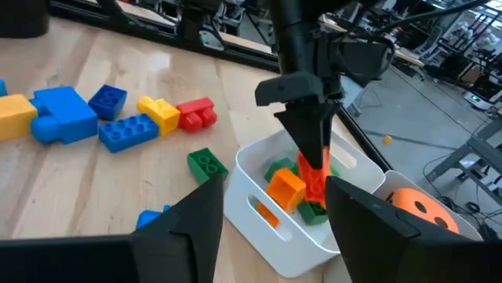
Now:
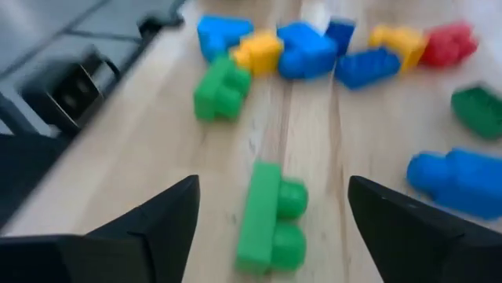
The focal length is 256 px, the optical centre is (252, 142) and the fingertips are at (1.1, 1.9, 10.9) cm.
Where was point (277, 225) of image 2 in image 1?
out of view
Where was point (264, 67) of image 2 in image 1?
[13, 132]
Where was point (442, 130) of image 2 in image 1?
[178, 185]
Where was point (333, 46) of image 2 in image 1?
[92, 113]
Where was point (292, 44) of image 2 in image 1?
[48, 110]
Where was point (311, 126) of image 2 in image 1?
[58, 190]
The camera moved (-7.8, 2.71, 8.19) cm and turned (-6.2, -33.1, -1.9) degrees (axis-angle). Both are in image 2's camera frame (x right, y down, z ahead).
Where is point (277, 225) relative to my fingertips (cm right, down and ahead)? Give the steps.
Match in image 1: out of view, so can't triangulate
Estimated depth ≈ 15.3 cm
Right of the camera = (x − centre x) × depth / focal length = (277 − 252) × 15.3 / 256 = 1.5 cm
Down from the camera = (y − centre y) × depth / focal length = (225 − 142) × 15.3 / 256 = 5.0 cm
From the fingertips = (right, down, depth) − fingertips = (1.5, 5.0, 15.3) − (1.1, 1.9, 10.9) = (0.4, 3.1, 4.4) cm
Would the fingertips close on that exact spot? no
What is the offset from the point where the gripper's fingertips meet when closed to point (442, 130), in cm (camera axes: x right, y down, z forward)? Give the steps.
Match in image 1: (178, 185)
Lens distortion: small
Without the rotation = (178, 185) rotated by (6.2, 33.1, 1.9) degrees = (329, 156)
Parallax in x = 329 − 442 = -113 px
Pixels from centre = 329 − 252 = 77 px
Depth = (focal length × move right − pixels from centre × move ahead) / parallax = (256 × (-7.8) − 77 × 8.19) / (-113) = (-1996.8 − 630.63) / (-113) = -2627.43 / (-113) = 23.3 cm
Right of the camera ≈ 17.5 cm
Down from the camera ≈ -1.1 cm
From the fingertips = (right, down, depth) − fingertips = (17.5, -1.1, 23.3) − (1.1, 1.9, 10.9) = (16.4, -3.0, 12.4) cm
Would the fingertips close on that exact spot? no
